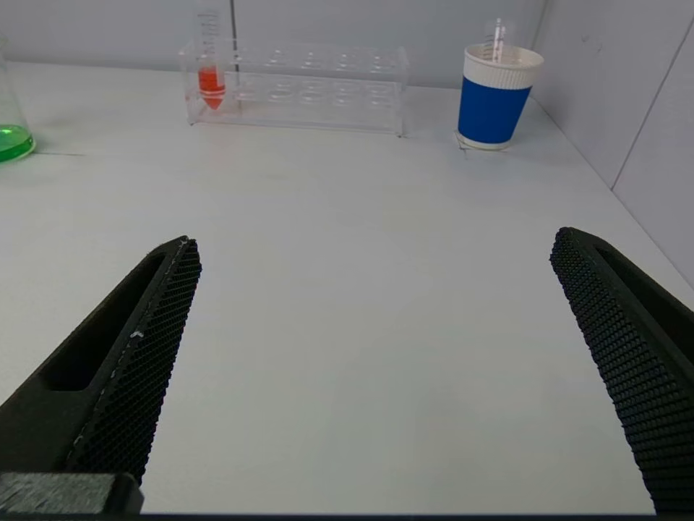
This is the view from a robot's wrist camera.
Can the hand, opened 100 mm, get around the paper cup at pixel column 498, row 82?
a: No
b: Yes
b
The length of the paper cup at pixel column 498, row 82 is what?
a: 291 mm
b: 107 mm
c: 176 mm
d: 481 mm
b
What depth would a depth sensor at the camera report for the paper cup at pixel column 498, row 82?
a: 450 mm
b: 1931 mm
c: 932 mm
d: 217 mm
a
